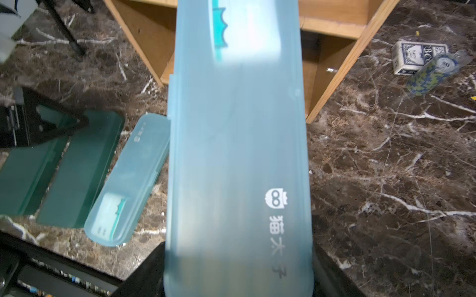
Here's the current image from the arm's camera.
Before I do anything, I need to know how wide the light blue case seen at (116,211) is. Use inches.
roughly 3.0 inches

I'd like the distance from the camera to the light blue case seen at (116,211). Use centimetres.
roughly 26.4 centimetres

